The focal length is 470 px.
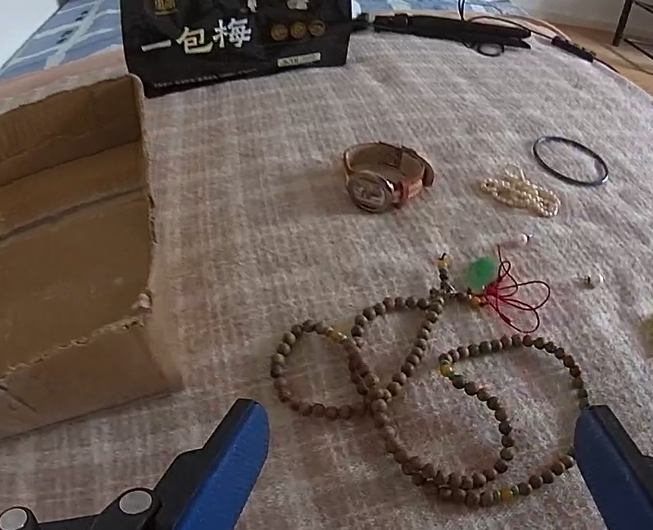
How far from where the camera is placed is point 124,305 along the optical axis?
0.244 meters

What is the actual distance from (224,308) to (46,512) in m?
0.147

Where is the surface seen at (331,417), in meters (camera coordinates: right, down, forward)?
(0.001, 0.069, 0.205)

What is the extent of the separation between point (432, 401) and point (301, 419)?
63 millimetres

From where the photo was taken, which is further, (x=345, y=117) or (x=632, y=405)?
(x=345, y=117)

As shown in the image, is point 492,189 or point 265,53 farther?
point 265,53

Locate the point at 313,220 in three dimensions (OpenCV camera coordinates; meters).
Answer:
(-0.009, -0.028, 0.299)

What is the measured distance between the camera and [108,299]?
24.8 centimetres

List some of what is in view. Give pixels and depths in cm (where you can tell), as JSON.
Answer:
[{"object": "small pearl string", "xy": [520, 192]}, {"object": "long brown bead necklace", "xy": [464, 387]}, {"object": "watch", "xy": [383, 177]}, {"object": "empty cardboard box", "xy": [35, 270], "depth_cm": 26.9}, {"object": "dark bangle", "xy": [569, 159]}, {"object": "black snack bag", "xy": [236, 9], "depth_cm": 41.6}]

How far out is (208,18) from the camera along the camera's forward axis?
0.410 m

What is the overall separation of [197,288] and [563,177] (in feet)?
0.928

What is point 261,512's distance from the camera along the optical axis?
7.08 inches

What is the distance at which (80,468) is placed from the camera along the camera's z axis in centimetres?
19.1

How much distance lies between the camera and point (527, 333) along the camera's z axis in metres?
0.238

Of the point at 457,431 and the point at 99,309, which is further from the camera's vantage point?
the point at 99,309

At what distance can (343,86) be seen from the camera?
43.8 cm

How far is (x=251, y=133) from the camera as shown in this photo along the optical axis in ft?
1.236

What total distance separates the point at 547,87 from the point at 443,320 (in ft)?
1.203
